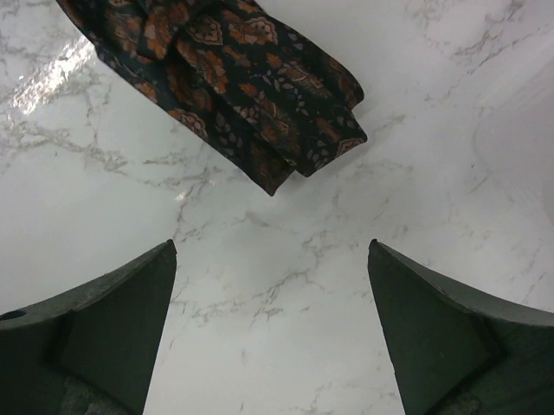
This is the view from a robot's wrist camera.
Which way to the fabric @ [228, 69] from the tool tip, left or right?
left

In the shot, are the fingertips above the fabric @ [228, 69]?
no

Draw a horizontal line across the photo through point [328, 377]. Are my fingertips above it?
yes

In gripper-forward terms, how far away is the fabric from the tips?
2.9 in

